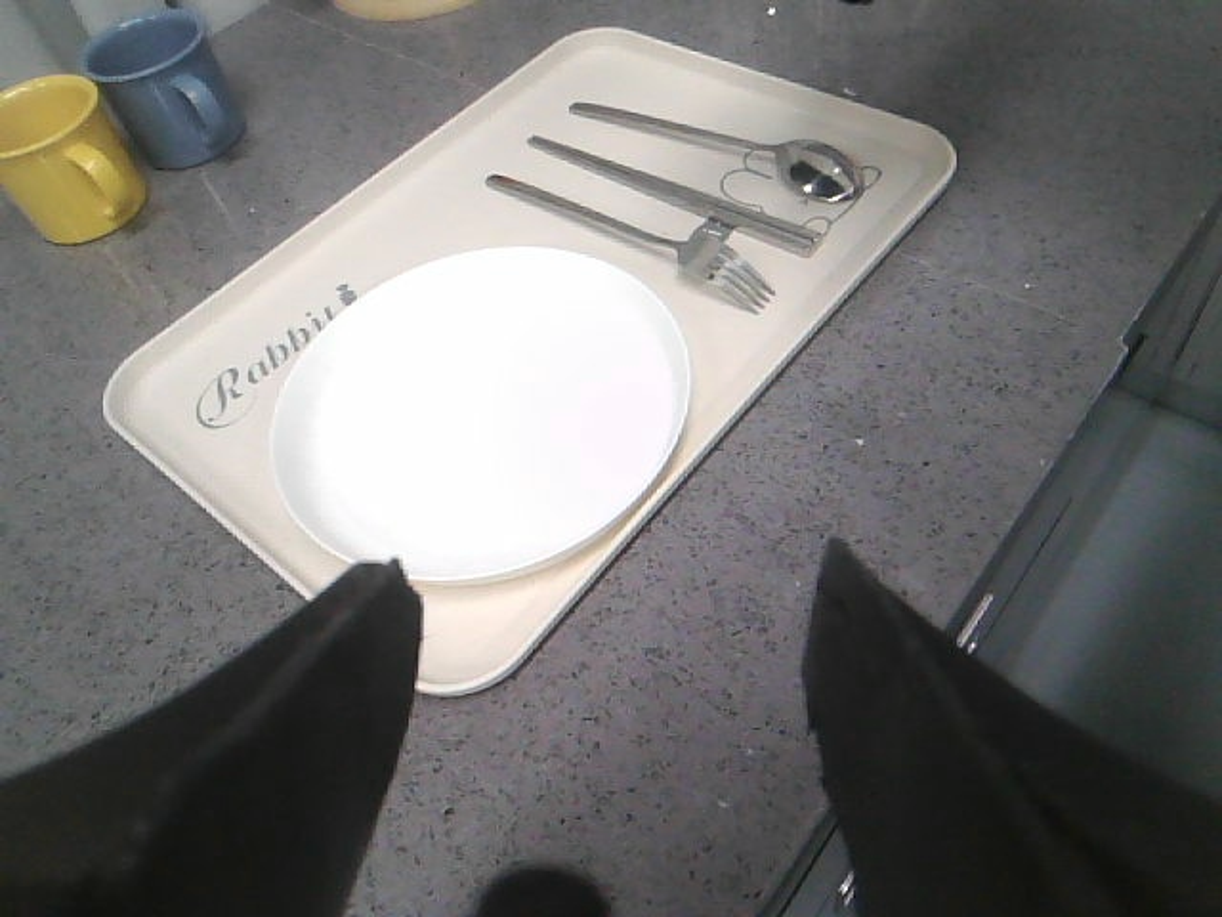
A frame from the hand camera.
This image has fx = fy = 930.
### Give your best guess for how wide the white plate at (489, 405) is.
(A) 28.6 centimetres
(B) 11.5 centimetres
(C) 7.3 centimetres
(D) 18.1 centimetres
D

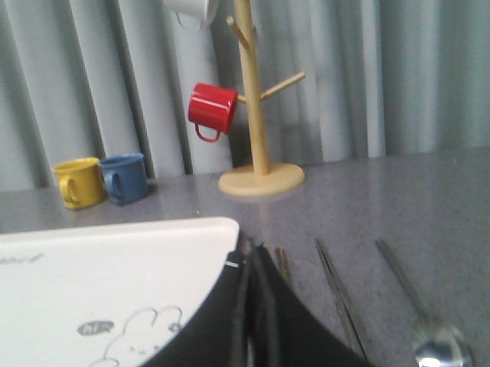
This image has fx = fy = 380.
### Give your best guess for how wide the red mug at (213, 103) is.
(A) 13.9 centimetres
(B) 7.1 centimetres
B

